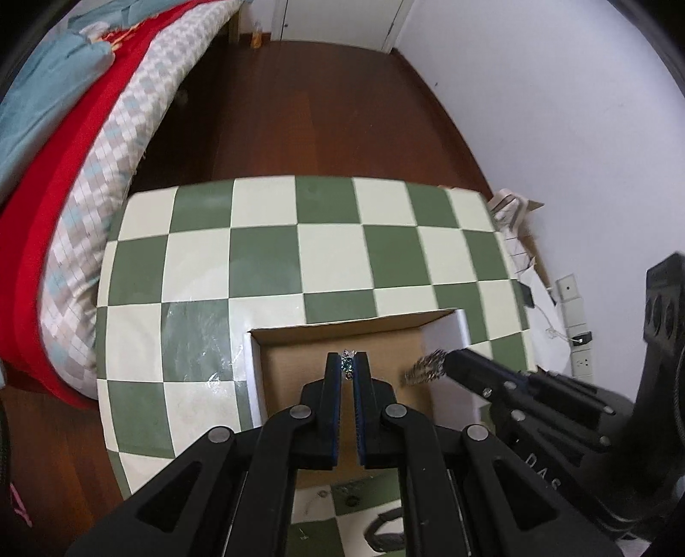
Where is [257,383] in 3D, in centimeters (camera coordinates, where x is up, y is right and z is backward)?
(-6.9, -6.4, -17.9)

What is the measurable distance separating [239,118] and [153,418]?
1.145m

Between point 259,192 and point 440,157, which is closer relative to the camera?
point 259,192

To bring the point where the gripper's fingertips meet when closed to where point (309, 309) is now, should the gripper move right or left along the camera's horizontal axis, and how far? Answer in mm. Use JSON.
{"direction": "left", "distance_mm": 35}

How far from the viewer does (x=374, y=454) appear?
0.213ft

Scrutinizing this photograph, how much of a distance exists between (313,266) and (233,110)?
1097mm

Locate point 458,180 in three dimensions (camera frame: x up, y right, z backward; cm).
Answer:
(51.8, 53.6, -108.1)

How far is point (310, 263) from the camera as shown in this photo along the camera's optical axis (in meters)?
0.277

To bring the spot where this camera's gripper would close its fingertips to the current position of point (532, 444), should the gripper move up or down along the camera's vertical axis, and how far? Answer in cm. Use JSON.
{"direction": "down", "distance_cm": 2.5}

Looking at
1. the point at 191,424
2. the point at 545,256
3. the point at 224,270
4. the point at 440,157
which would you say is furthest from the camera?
the point at 440,157

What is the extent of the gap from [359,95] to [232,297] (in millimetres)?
1381

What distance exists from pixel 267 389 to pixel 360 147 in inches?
40.30

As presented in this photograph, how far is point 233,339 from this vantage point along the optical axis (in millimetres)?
235

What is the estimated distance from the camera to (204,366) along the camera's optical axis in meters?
0.219

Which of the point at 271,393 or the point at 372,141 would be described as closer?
the point at 271,393

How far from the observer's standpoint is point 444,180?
3.443 feet

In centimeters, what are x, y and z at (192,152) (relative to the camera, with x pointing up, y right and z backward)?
(52.7, -58.3, -78.1)

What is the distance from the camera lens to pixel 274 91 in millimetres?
990

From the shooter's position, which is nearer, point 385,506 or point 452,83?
point 385,506

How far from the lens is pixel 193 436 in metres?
0.194

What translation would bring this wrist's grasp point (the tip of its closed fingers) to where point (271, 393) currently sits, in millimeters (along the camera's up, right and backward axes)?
(-62, -68, -95)

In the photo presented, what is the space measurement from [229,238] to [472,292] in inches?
12.03

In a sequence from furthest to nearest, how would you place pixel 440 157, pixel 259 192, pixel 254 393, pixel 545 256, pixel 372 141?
pixel 440 157 → pixel 372 141 → pixel 545 256 → pixel 259 192 → pixel 254 393

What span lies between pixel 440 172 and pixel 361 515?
4.025ft

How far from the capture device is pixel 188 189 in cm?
26.7

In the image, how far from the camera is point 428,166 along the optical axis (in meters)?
1.051

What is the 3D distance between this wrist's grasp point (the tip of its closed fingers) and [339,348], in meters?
0.127
